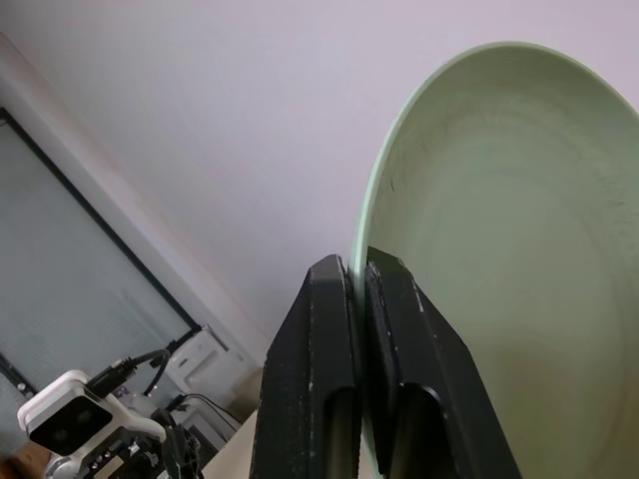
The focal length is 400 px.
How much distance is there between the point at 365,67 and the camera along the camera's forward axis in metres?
0.651

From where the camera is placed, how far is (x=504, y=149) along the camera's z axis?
0.147m

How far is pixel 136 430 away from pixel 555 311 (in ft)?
0.928

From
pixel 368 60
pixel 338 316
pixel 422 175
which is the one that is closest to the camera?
pixel 338 316

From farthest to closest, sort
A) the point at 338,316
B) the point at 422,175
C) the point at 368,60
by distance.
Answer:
1. the point at 368,60
2. the point at 422,175
3. the point at 338,316

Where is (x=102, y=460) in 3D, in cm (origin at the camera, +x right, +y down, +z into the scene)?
(-14.5, 15.3, 26.3)

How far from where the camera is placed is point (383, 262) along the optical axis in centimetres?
8.1

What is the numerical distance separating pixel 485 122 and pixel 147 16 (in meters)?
0.975

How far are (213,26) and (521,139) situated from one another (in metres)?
0.812

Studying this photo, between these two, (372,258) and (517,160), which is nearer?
(372,258)

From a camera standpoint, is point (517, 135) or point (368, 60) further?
point (368, 60)

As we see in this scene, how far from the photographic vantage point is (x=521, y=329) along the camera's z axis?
141 millimetres

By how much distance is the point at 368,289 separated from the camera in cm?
7.7

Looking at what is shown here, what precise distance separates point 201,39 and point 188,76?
11.0 centimetres

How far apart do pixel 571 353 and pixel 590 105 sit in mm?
99

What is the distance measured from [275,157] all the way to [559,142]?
2.585ft

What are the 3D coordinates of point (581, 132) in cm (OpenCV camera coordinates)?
(11.1, -4.3, 16.0)

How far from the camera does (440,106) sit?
0.125 m

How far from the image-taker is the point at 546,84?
0.481ft

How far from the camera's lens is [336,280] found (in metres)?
0.075

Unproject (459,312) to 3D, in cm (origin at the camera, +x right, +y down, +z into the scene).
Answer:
(4.8, 2.5, 12.8)

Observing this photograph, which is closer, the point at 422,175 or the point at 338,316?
the point at 338,316

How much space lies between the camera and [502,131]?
146 millimetres
